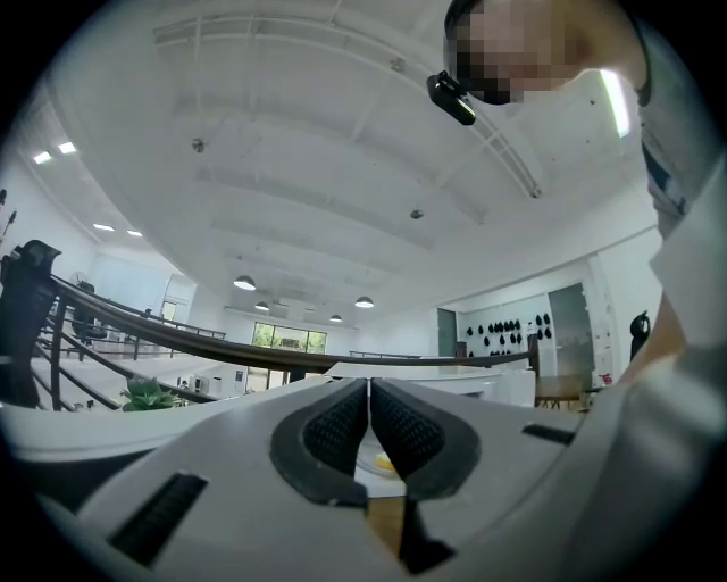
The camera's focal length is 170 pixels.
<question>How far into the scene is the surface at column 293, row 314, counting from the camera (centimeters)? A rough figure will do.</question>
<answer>648 centimeters</answer>
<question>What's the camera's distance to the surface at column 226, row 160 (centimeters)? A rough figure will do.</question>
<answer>215 centimeters</answer>
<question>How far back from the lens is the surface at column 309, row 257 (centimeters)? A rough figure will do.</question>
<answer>495 centimeters</answer>
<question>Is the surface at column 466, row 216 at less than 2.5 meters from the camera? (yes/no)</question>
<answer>no</answer>
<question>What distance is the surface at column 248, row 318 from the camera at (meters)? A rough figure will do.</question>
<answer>6.02 meters</answer>
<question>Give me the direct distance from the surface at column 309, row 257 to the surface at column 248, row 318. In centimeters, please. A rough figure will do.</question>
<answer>382 centimeters</answer>
